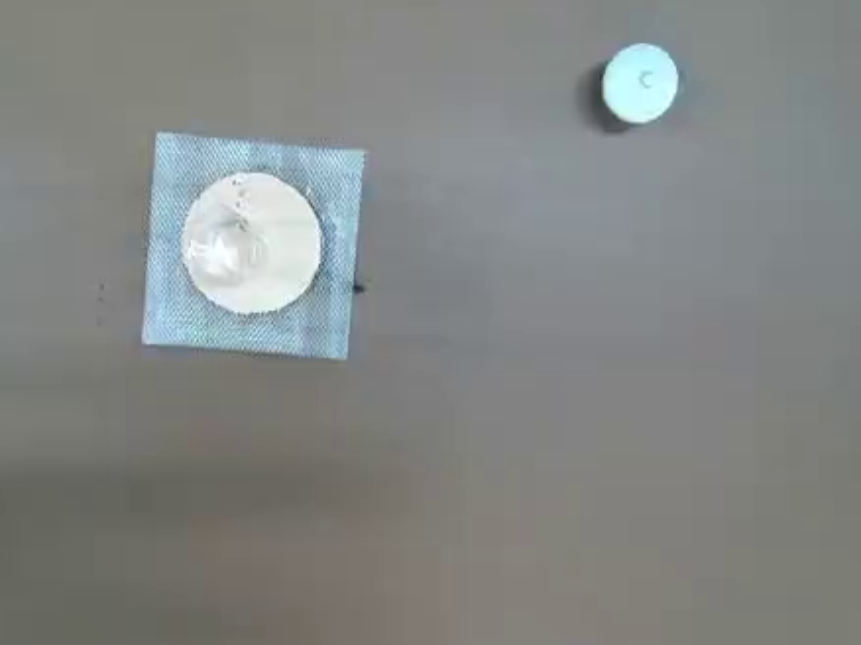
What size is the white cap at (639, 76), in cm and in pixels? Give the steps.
Actual size: about 5.2 cm
Opposite edges: (639, 44), (639, 122)
Size in pixels = 122 - 44 = 78 px
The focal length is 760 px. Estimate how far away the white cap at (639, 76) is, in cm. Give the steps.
Depth = focal length * actual size / size in pixels = 760 * 5.2 / 78 = 50.7 cm
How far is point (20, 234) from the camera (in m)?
0.585
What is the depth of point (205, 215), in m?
0.451
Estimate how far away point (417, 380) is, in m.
0.597
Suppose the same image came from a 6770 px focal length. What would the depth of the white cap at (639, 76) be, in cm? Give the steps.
Depth = focal length * actual size / size in pixels = 6770 * 5.2 / 78 = 451.3 cm
